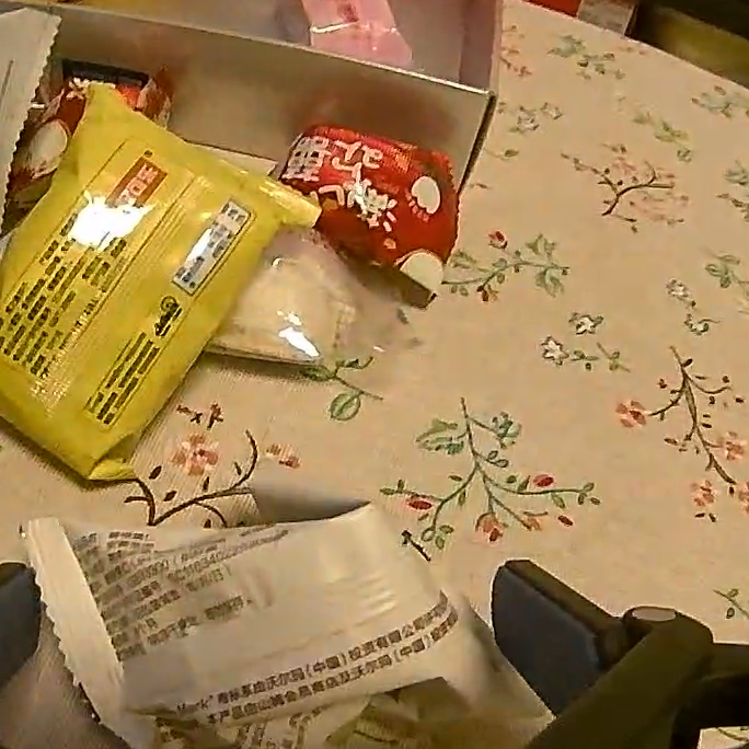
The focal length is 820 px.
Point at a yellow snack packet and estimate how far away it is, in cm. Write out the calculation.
Pixel: (140, 243)
Edges: (8, 421), (205, 150)
Size in the image = sqrt((205 - 8)**2 + (421 - 150)**2) = 335 px
Actual size ~ 7.8 cm
Distance from the camera = focal length * actual size / size in the image = 820 * 7.8 / 335 = 19.1 cm
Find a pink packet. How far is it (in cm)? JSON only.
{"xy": [347, 7], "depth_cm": 28.7}
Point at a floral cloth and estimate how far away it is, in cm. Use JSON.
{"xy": [669, 382], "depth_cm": 22.9}
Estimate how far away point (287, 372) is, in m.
0.216
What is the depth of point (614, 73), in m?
0.345
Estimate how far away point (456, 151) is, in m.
0.249
